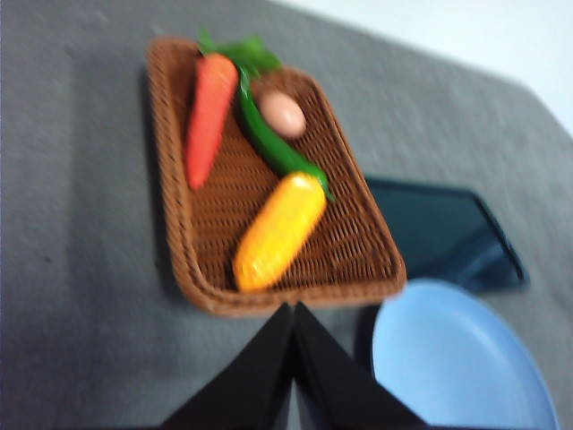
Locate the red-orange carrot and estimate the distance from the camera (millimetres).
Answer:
(208, 116), 383 mm
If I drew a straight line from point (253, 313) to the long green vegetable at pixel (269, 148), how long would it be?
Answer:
204 mm
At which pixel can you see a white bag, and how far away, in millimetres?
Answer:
This image doesn't seem to have a white bag in it.
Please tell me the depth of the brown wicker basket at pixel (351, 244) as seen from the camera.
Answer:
385 mm
